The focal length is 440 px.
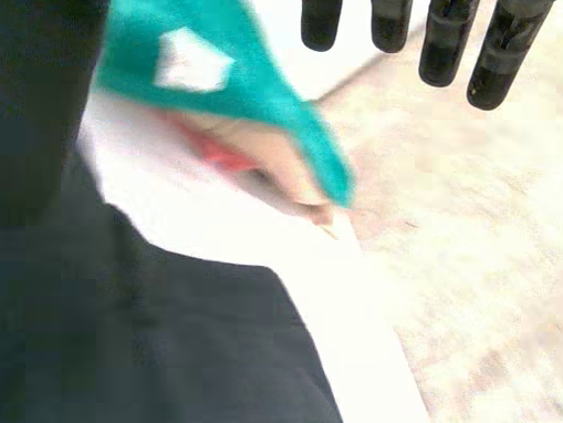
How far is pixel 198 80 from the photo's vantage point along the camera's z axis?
35.6 centimetres

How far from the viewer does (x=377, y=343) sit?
562mm

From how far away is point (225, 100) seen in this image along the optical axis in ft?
1.224

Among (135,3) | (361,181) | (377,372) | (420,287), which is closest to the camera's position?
(135,3)

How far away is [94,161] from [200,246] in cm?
10.2

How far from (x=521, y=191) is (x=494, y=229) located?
0.068m

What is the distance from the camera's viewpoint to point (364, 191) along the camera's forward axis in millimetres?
772

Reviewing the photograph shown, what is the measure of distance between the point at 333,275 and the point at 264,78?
0.270 meters

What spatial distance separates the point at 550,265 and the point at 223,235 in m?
0.442

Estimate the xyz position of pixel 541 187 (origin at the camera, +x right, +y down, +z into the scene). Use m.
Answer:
(0.370, -0.034, 0.598)

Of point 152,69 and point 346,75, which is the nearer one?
point 152,69

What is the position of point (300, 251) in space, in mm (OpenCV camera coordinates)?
(22, 47, 508)

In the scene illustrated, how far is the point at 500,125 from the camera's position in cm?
66.6

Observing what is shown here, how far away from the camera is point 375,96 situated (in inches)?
32.98

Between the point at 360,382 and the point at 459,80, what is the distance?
55.0 cm

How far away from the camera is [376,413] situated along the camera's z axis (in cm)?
44.1

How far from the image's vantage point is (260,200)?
0.486 meters

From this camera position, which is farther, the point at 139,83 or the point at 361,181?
the point at 361,181

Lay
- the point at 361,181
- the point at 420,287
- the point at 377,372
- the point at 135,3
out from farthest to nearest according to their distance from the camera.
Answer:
the point at 361,181, the point at 420,287, the point at 377,372, the point at 135,3

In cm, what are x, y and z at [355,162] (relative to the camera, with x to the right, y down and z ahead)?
(13.9, -9.2, 80.7)

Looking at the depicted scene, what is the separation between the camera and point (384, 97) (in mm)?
823

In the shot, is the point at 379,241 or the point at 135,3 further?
the point at 379,241

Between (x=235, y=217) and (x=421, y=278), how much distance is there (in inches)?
14.10
